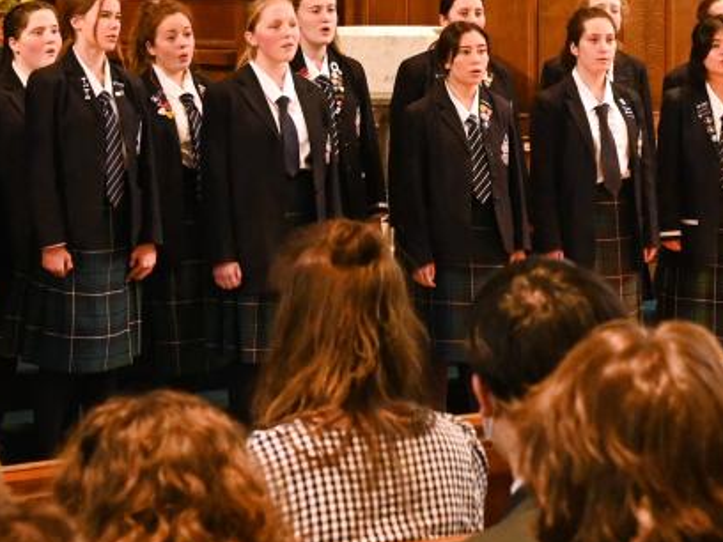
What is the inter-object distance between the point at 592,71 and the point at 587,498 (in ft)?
16.6

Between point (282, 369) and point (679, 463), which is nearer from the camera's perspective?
point (679, 463)

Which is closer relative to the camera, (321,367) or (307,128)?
(321,367)

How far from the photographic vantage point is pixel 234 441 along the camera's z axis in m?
2.50

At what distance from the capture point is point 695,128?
7179 millimetres

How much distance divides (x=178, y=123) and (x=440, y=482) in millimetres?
3491

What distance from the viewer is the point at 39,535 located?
1857 millimetres

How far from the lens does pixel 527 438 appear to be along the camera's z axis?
214 centimetres

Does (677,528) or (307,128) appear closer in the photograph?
(677,528)

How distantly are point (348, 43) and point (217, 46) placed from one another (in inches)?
129

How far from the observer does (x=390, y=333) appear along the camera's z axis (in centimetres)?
331

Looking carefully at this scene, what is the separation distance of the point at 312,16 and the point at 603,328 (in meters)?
4.79

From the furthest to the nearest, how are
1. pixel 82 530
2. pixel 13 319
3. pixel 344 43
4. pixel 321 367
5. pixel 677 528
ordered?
pixel 344 43 > pixel 13 319 > pixel 321 367 > pixel 82 530 > pixel 677 528

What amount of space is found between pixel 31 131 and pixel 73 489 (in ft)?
12.7

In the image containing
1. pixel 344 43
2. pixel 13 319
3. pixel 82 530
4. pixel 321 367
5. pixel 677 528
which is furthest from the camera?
pixel 344 43

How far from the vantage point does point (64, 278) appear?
20.8ft

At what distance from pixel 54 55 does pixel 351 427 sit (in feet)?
11.7

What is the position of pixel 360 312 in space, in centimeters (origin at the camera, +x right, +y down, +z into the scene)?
(0, 7, 331)

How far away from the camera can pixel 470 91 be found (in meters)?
6.74

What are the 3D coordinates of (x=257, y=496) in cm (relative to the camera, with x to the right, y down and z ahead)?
(-12, 27, 248)

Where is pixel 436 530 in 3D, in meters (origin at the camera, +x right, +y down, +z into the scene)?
(0.12, 0.42, 3.38)

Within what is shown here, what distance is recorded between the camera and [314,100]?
666 cm

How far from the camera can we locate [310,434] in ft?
10.6
